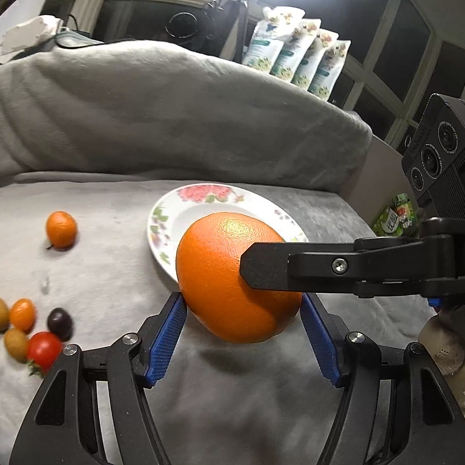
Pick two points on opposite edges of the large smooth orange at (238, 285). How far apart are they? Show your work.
Actual size ≈ 6.8 cm
Edges: (214, 213), (258, 341)
Apparent size = √((258 - 214)² + (341 - 213)²) = 135 px
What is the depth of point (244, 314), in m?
0.092
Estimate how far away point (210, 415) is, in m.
0.114
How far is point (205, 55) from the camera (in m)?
0.220
